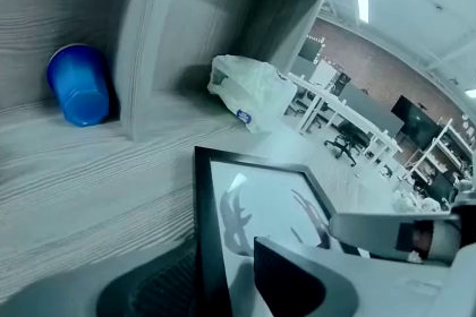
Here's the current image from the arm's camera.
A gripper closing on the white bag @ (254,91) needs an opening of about 9.2 centimetres.
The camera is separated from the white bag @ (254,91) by 24.3 centimetres.
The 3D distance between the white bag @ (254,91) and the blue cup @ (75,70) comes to 22.5 centimetres.
